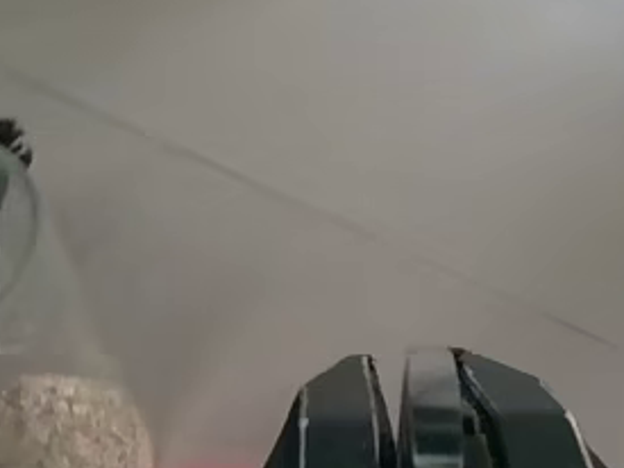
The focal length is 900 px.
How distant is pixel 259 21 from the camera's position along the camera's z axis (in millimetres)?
423

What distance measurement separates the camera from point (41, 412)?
266mm

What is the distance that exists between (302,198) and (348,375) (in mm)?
264

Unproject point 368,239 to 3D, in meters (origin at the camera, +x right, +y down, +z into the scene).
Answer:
(0.021, 0.002, 0.327)

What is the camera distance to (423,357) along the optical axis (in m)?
0.08

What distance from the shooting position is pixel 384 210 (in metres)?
0.34

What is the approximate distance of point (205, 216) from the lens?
35.1 cm

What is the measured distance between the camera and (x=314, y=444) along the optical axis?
72 millimetres

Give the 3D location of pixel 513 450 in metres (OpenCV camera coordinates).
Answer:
(0.016, 0.017, 0.070)

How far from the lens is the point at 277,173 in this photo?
358mm

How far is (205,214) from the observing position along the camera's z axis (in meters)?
0.35

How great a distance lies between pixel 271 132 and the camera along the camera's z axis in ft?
1.23

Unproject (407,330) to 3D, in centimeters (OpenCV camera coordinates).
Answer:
(3.2, 3.2, 29.9)
